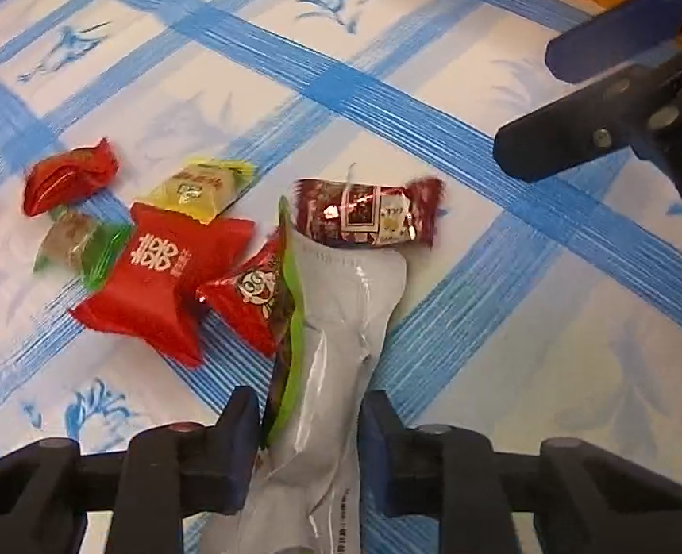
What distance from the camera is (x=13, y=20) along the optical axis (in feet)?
1.161

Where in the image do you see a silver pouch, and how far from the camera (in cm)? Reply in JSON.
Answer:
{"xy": [341, 329], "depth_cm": 15.8}

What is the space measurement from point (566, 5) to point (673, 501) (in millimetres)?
277

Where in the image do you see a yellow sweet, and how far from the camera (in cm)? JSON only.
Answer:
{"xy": [198, 186], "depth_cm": 21.3}

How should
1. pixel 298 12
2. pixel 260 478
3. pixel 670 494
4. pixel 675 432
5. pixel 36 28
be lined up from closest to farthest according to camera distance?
pixel 670 494 < pixel 260 478 < pixel 675 432 < pixel 298 12 < pixel 36 28

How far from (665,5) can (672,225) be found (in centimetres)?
8.1

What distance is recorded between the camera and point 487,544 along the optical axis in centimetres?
6.8

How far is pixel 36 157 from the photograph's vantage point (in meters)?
0.262

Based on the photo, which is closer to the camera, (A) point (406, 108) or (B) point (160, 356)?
(B) point (160, 356)

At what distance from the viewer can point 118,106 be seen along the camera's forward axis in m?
0.274

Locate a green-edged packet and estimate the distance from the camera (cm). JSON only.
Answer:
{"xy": [286, 345], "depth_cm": 15.4}

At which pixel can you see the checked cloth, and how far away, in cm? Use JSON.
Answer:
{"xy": [568, 329], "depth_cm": 18.2}

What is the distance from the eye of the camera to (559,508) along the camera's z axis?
0.081m

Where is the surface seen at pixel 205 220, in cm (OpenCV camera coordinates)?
(-4.8, -2.0, 20.7)

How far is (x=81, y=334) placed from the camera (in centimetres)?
20.5

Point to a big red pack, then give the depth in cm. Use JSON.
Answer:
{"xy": [163, 282], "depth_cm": 18.0}

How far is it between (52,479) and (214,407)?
10.6cm

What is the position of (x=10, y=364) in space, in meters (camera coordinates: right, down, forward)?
(-0.126, 0.035, 0.201)

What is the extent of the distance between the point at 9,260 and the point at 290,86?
0.149 meters

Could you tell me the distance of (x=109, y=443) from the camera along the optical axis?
18.0 cm

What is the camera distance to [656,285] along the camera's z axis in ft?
0.607
